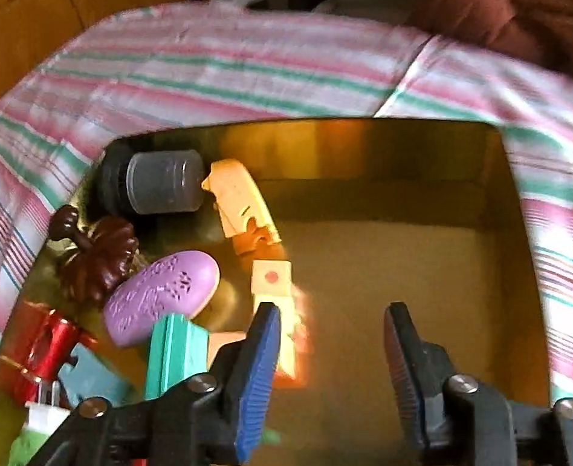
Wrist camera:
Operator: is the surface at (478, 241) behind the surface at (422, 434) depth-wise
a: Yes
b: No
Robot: a
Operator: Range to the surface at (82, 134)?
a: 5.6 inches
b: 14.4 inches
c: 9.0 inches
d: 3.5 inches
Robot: b
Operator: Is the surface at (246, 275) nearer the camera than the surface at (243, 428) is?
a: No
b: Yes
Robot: a
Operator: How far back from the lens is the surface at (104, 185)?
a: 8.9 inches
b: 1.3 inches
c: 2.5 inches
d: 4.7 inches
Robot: a
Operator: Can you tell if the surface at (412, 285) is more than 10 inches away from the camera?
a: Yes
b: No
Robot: b
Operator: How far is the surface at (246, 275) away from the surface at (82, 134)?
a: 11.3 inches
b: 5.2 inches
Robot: a
